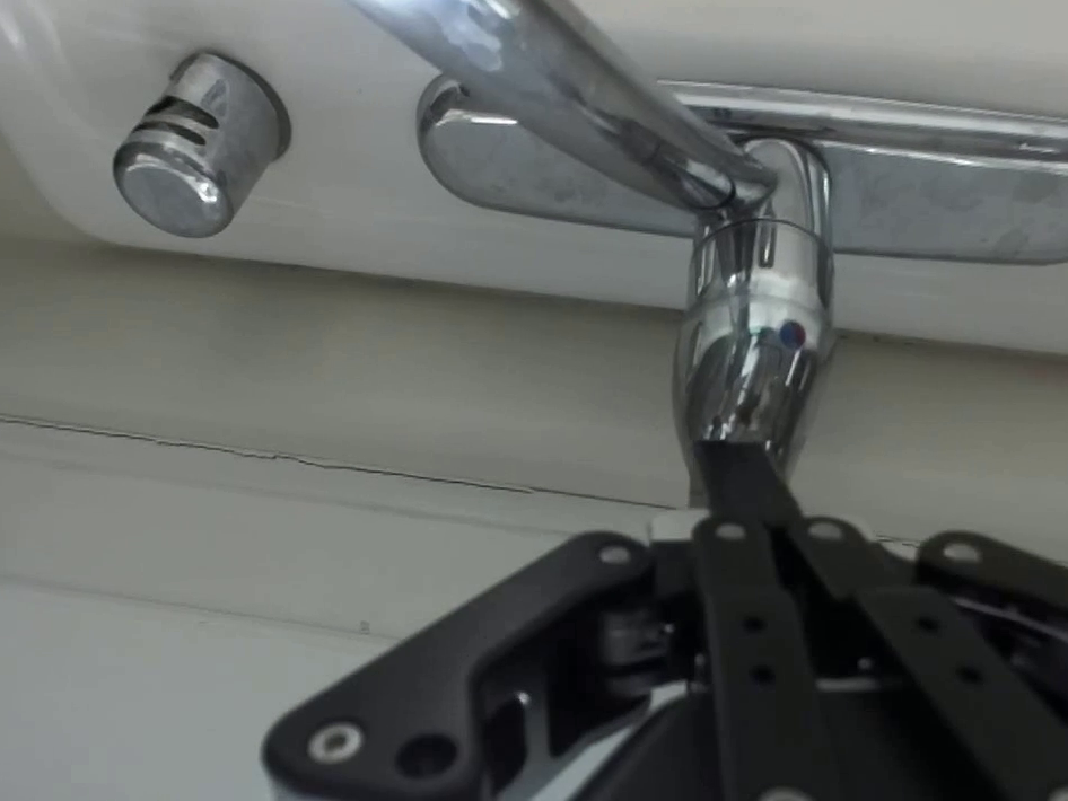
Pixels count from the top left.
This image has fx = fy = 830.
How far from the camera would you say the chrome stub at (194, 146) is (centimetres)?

Approx. 28.5 centimetres.

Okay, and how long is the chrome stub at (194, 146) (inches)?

Approx. 2.7 inches.

